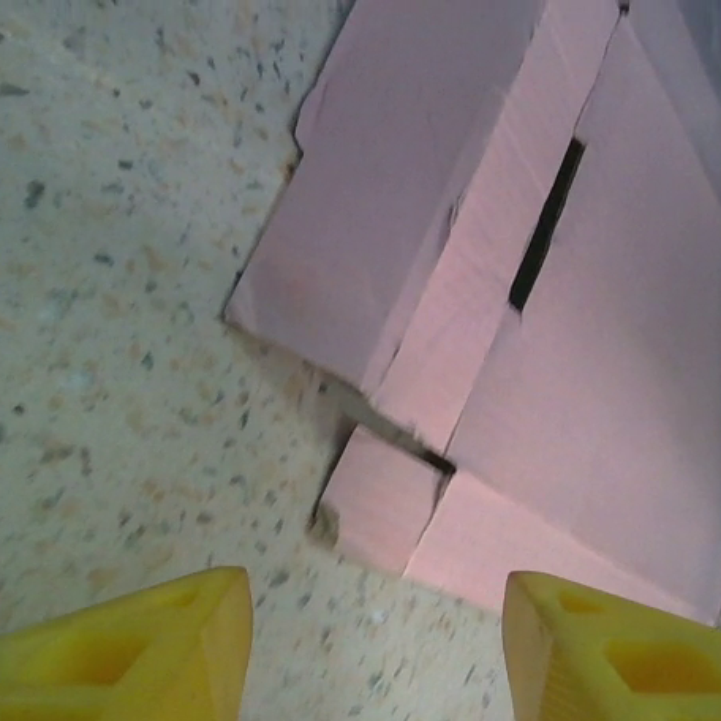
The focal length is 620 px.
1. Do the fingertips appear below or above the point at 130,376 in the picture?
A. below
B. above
A
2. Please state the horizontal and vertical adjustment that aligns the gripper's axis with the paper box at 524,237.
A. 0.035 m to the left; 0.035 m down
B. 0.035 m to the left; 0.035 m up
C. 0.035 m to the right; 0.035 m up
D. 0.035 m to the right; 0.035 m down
C
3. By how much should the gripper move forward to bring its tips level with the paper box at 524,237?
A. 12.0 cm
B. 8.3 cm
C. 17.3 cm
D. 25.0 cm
B
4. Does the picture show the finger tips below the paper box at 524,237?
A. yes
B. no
A
